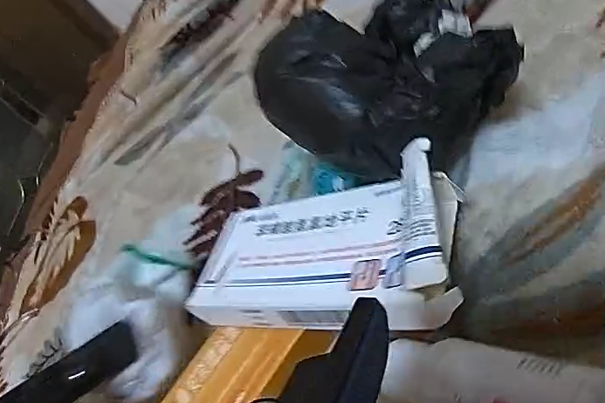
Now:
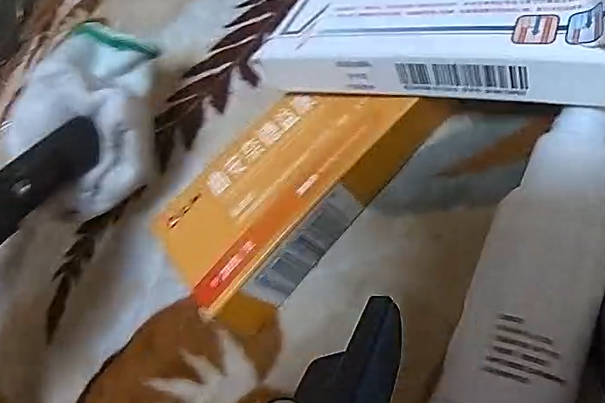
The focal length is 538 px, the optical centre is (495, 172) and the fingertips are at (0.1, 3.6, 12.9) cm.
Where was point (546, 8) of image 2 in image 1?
[372, 253]
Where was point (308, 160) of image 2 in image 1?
[238, 379]
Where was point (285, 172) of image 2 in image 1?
[225, 389]
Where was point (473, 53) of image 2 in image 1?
[324, 301]
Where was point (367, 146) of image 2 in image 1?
[275, 368]
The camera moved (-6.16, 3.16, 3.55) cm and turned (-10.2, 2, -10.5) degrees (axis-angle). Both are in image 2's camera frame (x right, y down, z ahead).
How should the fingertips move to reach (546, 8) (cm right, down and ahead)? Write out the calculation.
Same point in image 1: (372, 253)
Lens distortion: small
With the camera's turn undone = (372, 253) rotated by (10.2, -2, 10.5) degrees = (349, 132)
Parallax in x = 349 − 546 = -197 px
Pixels from centre = 349 − 495 = -146 px
Depth = (focal length × move right − pixels from centre × move ahead) / parallax = (538 × (-6.16) − (-146) × 3.55) / (-197) = (-3314.08 − (-518.3)) / (-197) = -2795.78 / (-197) = 14.2 cm
Right of the camera ≈ 1.4 cm
Down from the camera ≈ -4.5 cm
From the fingertips = (right, down, depth) − fingertips = (1.4, -4.5, 14.2) − (0.1, 3.6, 12.9) = (1.3, -8.1, 1.3) cm
If I closed now, would that point be between the fingertips? no
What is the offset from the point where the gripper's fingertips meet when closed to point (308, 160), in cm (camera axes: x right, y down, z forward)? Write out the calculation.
Same point in image 1: (238, 379)
Lens distortion: too large to triangulate
Depth by eye ≈ 15.0 cm
Right of the camera ≈ -5.4 cm
Down from the camera ≈ -0.4 cm
From the fingertips = (right, down, depth) − fingertips = (-5.4, -0.4, 15.0) − (0.1, 3.6, 12.9) = (-5.5, -4.0, 2.1) cm
If I closed now, would that point be between the fingertips? no
